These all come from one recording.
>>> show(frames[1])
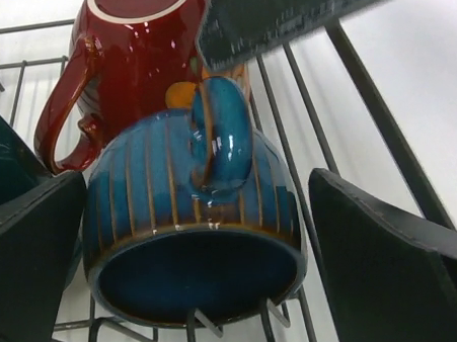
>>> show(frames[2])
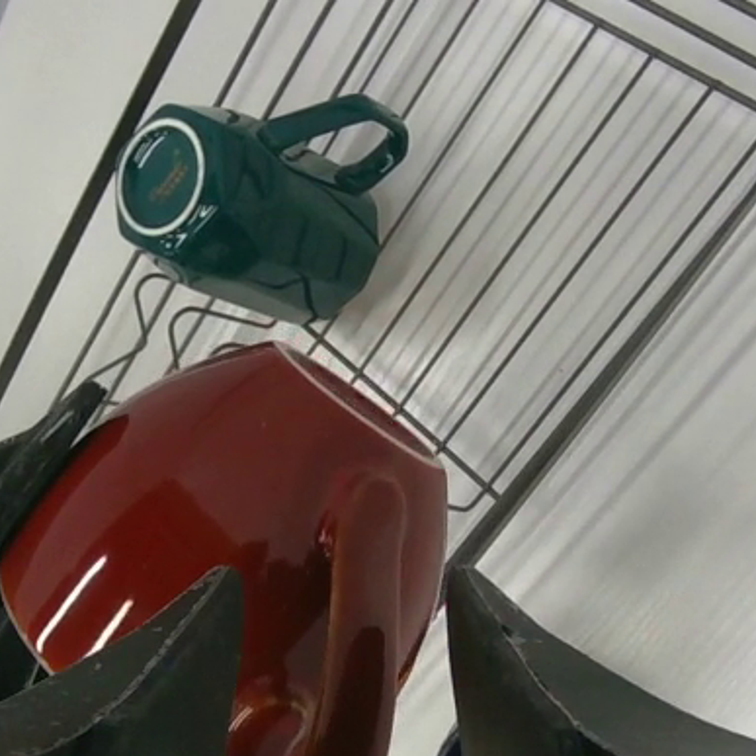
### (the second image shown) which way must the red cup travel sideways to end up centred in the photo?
Right.

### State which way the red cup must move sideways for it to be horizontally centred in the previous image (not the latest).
Right.

